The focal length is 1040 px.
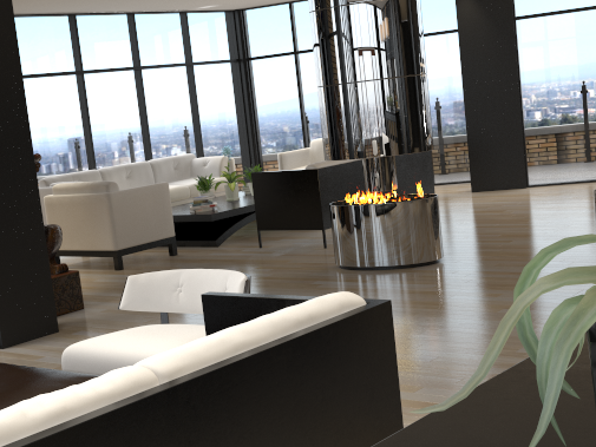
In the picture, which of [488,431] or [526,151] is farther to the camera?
[526,151]

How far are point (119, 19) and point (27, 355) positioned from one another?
7.46 meters

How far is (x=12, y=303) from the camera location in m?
6.88

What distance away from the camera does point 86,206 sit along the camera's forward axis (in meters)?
9.90

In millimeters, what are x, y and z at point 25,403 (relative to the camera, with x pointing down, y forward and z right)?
(425, 2401, -641)

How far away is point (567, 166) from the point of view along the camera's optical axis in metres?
12.9

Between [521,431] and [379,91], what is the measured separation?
7.10 m

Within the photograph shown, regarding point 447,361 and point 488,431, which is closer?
point 488,431

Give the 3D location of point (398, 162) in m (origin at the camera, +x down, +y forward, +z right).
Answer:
(-0.62, 10.78, 1.01)

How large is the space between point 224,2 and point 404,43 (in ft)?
19.8

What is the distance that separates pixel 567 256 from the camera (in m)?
8.07

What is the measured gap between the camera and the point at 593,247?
8.36m

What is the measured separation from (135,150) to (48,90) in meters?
1.54

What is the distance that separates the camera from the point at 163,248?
1105cm

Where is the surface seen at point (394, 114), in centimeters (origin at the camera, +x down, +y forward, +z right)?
(-83, 810, 73)

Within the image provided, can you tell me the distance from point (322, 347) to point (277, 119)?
12.0 m

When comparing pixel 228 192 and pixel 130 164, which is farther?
pixel 130 164

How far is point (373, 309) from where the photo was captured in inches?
132

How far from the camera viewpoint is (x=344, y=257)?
334 inches

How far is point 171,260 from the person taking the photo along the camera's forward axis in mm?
10114

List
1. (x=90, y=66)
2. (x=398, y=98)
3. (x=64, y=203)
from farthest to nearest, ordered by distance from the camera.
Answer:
(x=90, y=66)
(x=64, y=203)
(x=398, y=98)

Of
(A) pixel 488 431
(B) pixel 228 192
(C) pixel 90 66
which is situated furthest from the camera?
(C) pixel 90 66

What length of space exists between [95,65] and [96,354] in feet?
28.8
